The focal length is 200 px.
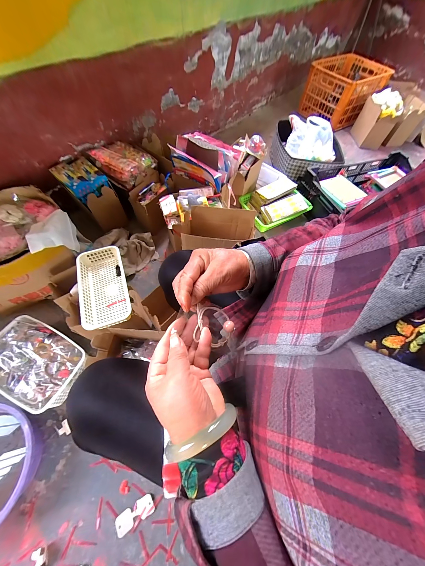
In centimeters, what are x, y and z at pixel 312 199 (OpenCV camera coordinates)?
(51.7, -43.4, 105.7)

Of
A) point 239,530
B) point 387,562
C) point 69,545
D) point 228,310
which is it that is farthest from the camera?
point 69,545

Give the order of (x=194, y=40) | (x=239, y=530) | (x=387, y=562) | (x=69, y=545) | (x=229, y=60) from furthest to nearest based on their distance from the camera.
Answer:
1. (x=229, y=60)
2. (x=194, y=40)
3. (x=69, y=545)
4. (x=239, y=530)
5. (x=387, y=562)

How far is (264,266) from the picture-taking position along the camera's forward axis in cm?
28.3

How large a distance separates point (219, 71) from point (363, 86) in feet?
3.441

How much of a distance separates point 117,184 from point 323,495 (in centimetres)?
107.6

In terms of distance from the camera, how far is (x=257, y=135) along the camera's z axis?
92.2 centimetres

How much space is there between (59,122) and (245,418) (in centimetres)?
119.5

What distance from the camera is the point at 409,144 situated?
153.7 centimetres

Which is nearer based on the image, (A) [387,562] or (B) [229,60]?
(A) [387,562]

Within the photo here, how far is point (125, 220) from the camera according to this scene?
1005 mm

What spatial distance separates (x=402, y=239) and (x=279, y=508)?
0.233 metres

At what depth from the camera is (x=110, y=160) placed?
0.896 m

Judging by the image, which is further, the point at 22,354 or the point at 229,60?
the point at 229,60

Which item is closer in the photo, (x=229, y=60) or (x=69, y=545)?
(x=69, y=545)

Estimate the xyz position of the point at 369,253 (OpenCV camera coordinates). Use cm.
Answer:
(14.7, -2.8, 19.1)

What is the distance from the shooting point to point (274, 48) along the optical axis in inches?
54.04

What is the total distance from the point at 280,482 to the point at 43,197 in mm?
1009

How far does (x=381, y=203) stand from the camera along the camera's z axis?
20.9 cm

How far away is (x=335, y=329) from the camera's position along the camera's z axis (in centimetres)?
16.6

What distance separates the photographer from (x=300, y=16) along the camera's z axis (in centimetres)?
139.1

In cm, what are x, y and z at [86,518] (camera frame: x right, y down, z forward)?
(-32.9, 61.2, 53.0)

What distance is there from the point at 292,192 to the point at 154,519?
1321 mm
